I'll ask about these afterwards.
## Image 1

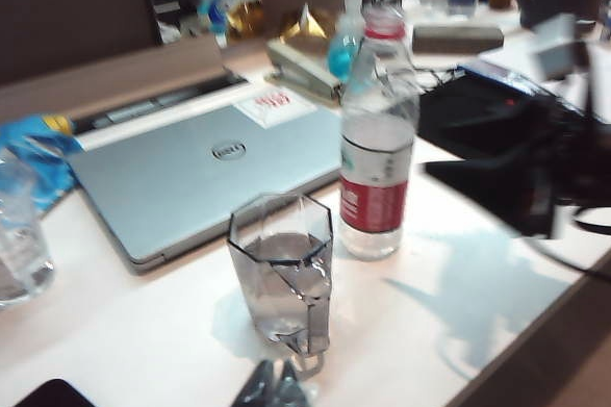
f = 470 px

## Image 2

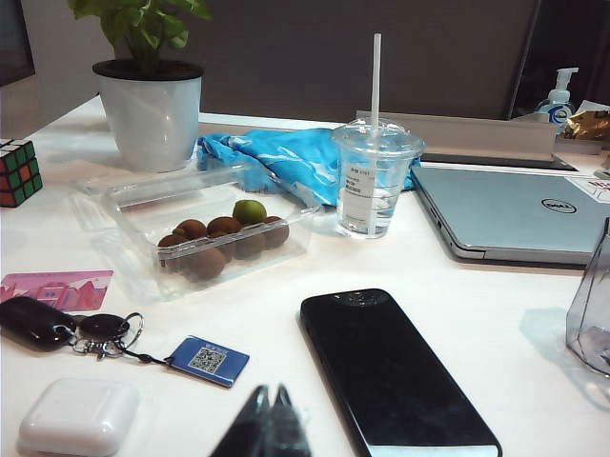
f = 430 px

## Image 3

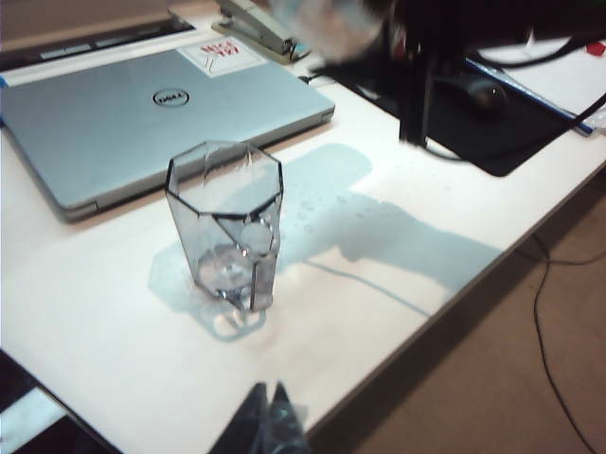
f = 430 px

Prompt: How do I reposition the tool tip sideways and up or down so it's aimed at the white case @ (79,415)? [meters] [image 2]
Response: I'd say 0.117 meters left and 0.121 meters down.

